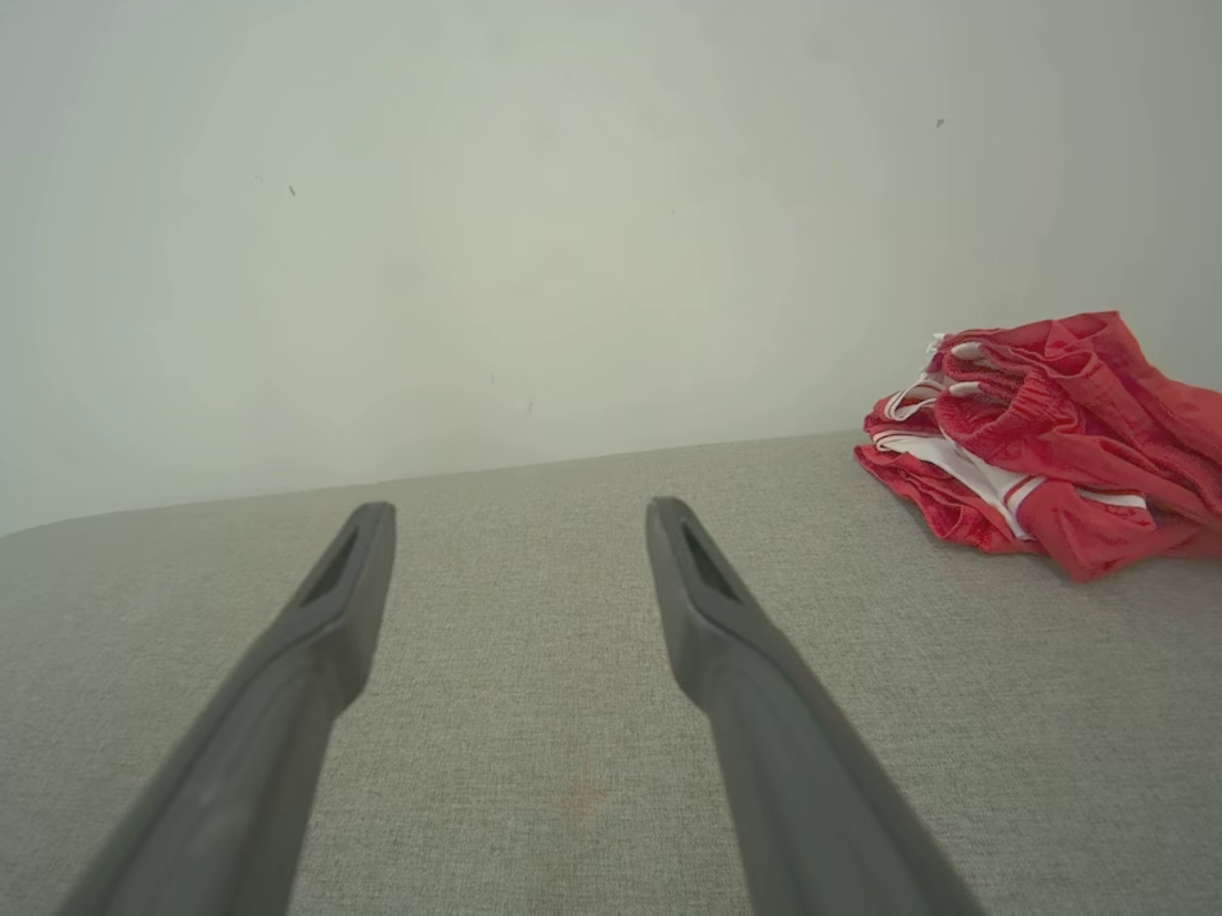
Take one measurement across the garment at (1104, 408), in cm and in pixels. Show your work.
Real size ≈ 11.5 cm
Edge pixels: (1099, 313), (1114, 570)
Size in pixels = √((1114 - 1099)² + (570 - 313)²) = 257 px
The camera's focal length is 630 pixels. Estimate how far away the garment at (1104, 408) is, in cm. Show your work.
Distance from the camera = focal length × real size / size in pixels = 630 × 11.5 / 257 = 28.2 cm
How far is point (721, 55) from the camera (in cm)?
49.4
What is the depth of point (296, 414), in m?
0.688
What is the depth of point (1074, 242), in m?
0.517
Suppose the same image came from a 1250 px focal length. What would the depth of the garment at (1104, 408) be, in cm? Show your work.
Distance from the camera = focal length × real size / size in pixels = 1250 × 11.5 / 257 = 55.9 cm
